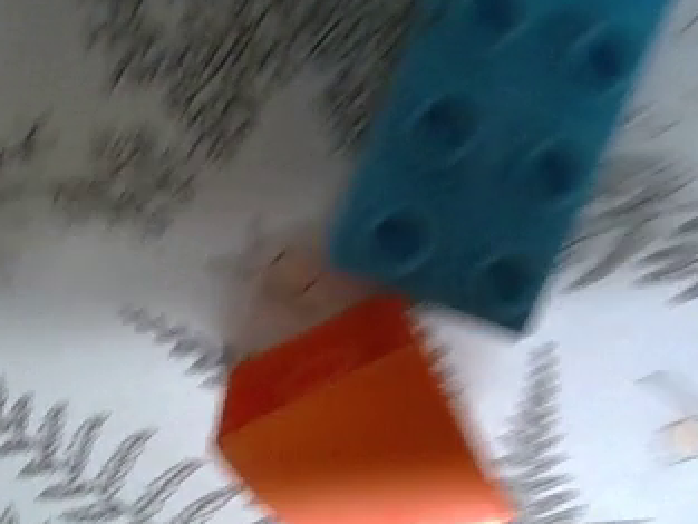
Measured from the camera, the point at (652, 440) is 15.1 cm away.
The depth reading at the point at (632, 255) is 14.4 cm.
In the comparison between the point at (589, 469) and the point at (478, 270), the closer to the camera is the point at (478, 270).
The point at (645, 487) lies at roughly 15.2 cm from the camera.
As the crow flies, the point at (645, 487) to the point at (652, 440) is 0.9 cm.
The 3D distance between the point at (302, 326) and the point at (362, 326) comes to 1.5 cm.
